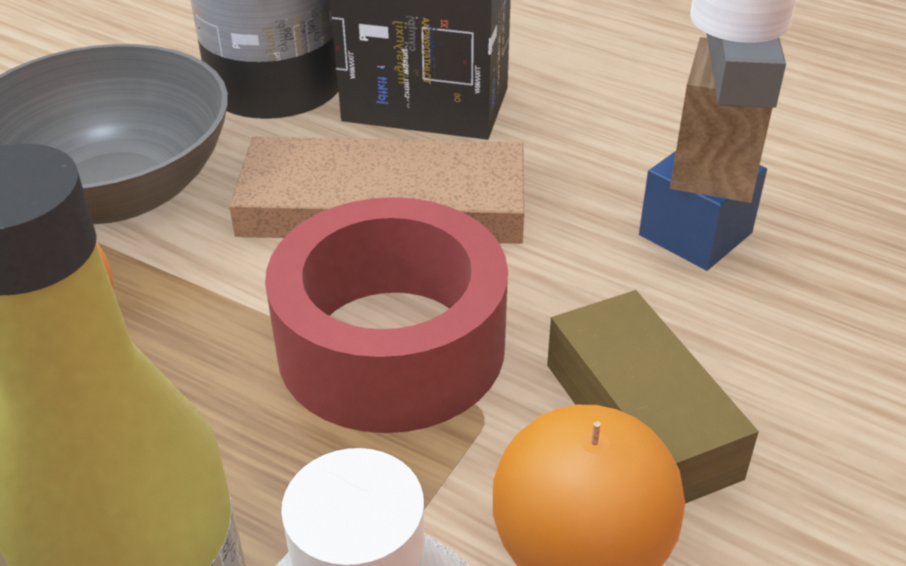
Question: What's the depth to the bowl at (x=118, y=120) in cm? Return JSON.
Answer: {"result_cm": 63.3}

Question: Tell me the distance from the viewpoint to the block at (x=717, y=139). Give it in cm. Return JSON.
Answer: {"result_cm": 50.4}

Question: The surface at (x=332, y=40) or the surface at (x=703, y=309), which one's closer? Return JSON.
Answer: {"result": "surface at (x=703, y=309)"}

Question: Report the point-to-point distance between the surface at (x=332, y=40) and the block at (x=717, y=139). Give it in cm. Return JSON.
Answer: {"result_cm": 26.4}

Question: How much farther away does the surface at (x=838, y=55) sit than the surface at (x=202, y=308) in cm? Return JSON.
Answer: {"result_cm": 18.5}

